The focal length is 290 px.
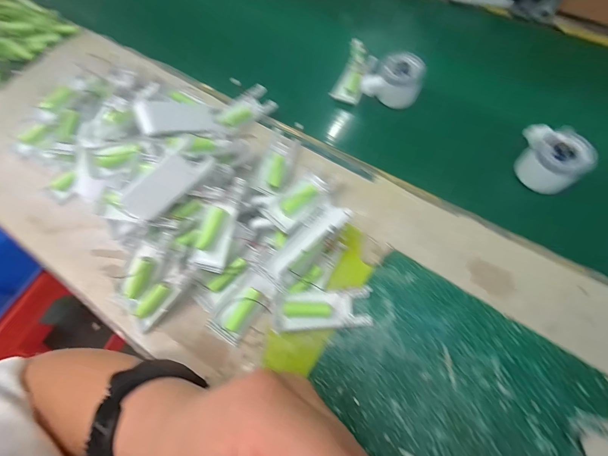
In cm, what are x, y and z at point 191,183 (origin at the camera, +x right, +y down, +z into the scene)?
(-11.9, -4.6, 30.1)

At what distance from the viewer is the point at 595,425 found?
0.857 feet

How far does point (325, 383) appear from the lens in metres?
0.290

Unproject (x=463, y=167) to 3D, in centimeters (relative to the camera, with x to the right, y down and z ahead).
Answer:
(29.6, -11.2, 53.0)

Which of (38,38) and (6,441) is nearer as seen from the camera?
(6,441)

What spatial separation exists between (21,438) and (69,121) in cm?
42.4

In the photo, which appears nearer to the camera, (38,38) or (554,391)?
(554,391)

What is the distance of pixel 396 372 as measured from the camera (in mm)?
292

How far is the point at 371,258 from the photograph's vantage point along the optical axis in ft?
1.099

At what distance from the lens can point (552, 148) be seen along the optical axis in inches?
13.74

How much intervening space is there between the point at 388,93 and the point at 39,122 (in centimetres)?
51.3

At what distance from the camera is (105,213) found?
0.329 m

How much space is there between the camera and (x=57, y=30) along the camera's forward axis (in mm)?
548

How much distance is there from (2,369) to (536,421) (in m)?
0.444

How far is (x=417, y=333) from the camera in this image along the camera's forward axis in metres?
0.305

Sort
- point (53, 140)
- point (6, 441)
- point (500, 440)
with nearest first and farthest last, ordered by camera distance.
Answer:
1. point (6, 441)
2. point (500, 440)
3. point (53, 140)

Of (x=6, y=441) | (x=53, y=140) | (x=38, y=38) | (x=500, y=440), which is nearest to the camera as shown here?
(x=6, y=441)

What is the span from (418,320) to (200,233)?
255 mm

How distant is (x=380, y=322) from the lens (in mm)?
310

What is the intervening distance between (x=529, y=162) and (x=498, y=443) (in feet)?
1.048

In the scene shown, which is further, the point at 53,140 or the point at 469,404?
the point at 53,140

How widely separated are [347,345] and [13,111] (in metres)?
0.680

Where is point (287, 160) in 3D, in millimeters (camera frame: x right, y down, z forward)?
(-22, -90, 383)
